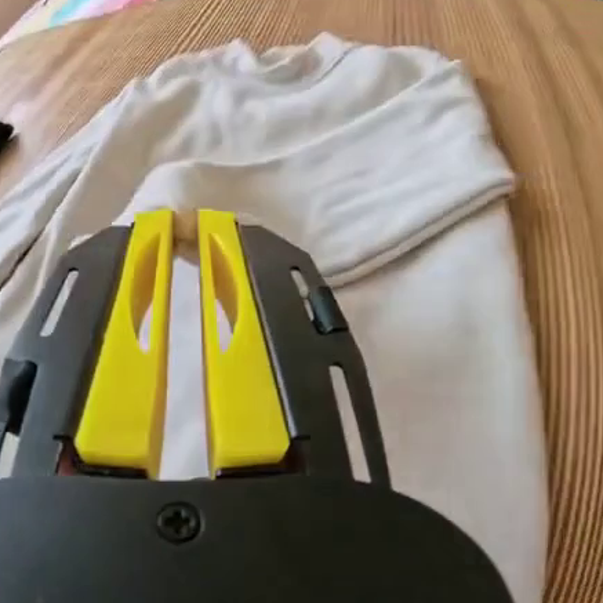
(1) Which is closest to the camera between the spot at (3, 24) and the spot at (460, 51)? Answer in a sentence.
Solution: That would be the spot at (460, 51).
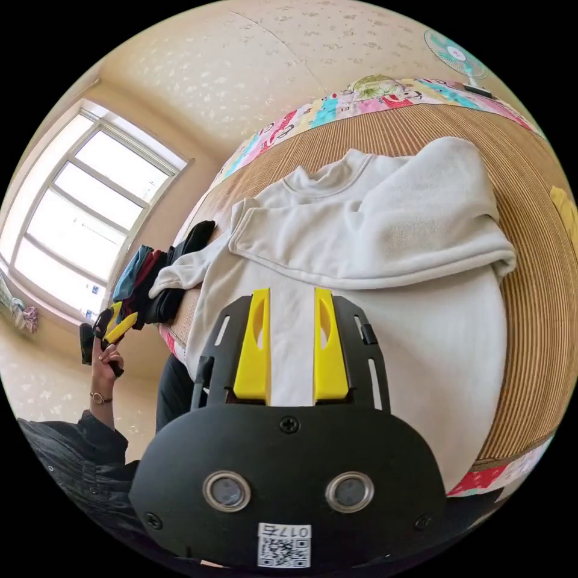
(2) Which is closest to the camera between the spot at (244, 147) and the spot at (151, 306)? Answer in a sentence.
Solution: That would be the spot at (151, 306).
